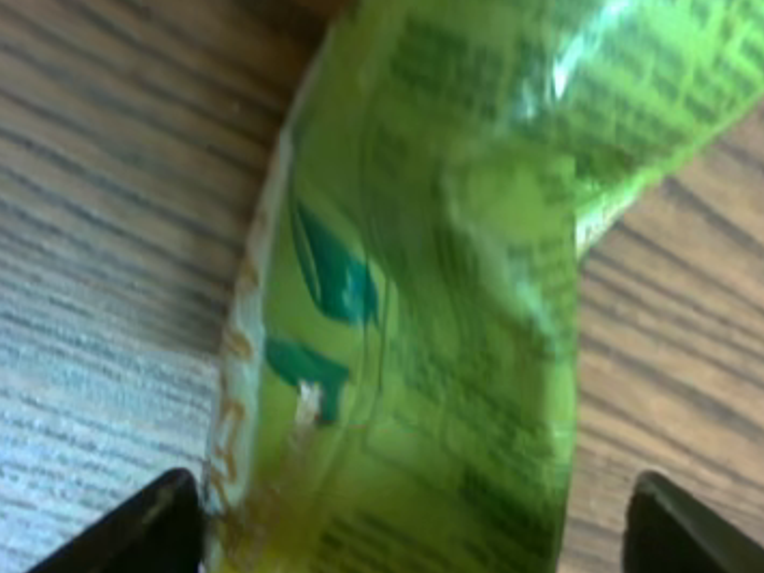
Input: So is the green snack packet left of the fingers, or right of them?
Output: right
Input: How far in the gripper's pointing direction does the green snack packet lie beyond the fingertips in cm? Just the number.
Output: 0.9
